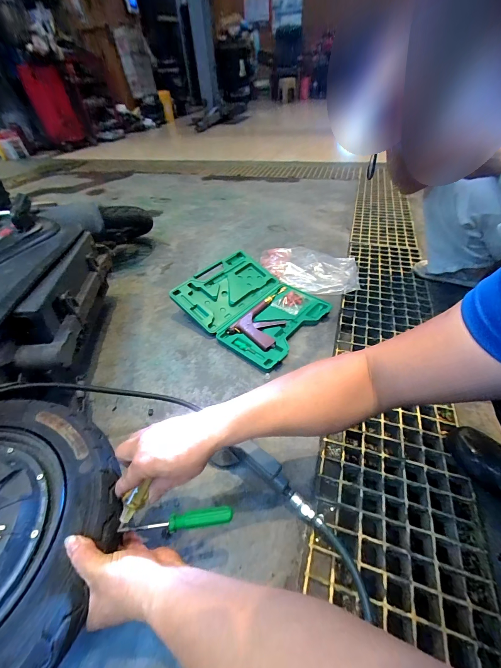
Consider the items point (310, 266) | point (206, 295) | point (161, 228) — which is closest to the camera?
point (206, 295)

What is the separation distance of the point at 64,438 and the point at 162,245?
1.068 metres

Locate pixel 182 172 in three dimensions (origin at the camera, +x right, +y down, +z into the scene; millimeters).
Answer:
(-576, -1374, 2306)

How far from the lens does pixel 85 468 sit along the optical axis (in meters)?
0.366

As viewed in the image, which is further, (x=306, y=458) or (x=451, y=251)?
(x=451, y=251)

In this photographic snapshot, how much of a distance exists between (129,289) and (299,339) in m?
0.677

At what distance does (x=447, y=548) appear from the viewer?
46.1 centimetres

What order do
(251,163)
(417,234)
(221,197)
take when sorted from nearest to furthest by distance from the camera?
(417,234) < (221,197) < (251,163)

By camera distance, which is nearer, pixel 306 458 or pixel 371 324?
pixel 306 458

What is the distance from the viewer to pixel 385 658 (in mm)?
162

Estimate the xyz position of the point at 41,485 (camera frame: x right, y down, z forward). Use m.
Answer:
(-0.275, 0.199, 0.357)

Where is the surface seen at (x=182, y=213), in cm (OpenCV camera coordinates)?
(-39.2, -69.7, 156.8)

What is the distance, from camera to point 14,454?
38.1 cm

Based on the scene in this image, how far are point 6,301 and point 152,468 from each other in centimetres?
44.1

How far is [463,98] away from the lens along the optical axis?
1.706 feet

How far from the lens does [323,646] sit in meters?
0.174

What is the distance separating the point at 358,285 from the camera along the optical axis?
3.214 feet

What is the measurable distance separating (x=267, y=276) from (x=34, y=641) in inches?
35.99

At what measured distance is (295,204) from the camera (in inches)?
61.74

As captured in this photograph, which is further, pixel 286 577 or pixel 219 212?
pixel 219 212

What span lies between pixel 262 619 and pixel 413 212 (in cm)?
179.4

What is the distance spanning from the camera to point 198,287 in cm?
87.4

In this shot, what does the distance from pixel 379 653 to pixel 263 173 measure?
2.737m
